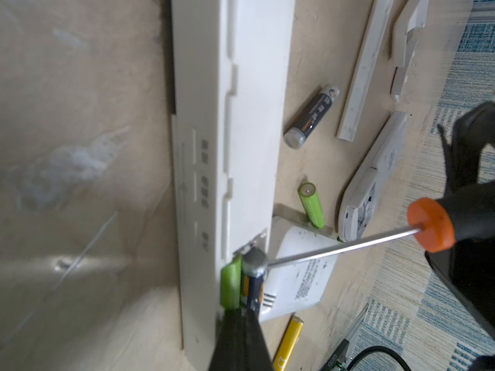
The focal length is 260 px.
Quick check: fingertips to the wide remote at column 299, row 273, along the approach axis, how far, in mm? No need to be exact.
The gripper's remaining advance to be level with the wide remote at column 299, row 273 is 50 mm.
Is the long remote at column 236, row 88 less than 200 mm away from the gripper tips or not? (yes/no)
Yes
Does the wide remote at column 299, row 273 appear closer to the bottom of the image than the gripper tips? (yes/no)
No.
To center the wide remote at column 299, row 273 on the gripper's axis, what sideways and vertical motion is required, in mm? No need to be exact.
Aligning the claw with the wide remote at column 299, row 273 in the gripper frame takes 35 mm right and 29 mm down.
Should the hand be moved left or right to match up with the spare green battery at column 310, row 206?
Relative to my fingers, the spare green battery at column 310, row 206 is on my right.
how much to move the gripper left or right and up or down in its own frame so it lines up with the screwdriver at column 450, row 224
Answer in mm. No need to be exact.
Aligning the claw with the screwdriver at column 450, row 224 in the gripper's frame takes 76 mm right and 31 mm up.
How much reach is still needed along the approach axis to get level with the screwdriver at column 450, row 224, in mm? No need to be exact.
Depth-wise, along the approach, the screwdriver at column 450, row 224 lies in front of the fingers by 14 mm.
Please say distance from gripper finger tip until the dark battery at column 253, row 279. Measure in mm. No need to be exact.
The gap from the gripper tips to the dark battery at column 253, row 279 is around 22 mm.
